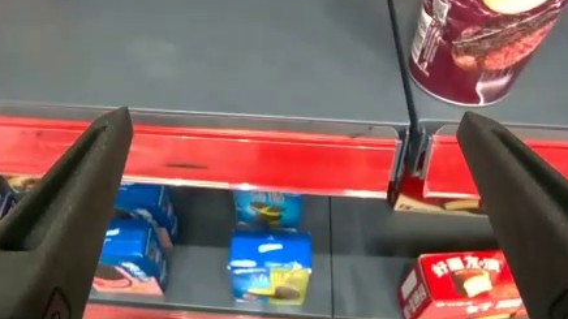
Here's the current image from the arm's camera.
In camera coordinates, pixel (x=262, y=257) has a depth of 494 millimeters.
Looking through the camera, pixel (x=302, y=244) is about 502 millimeters away.
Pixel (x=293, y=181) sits 258 millimeters from the camera.
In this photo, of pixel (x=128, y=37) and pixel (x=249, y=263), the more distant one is pixel (x=249, y=263).
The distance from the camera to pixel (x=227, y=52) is 279 millimeters.
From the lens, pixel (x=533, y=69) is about 278 millimeters away.
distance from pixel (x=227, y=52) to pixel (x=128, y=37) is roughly 72 millimeters
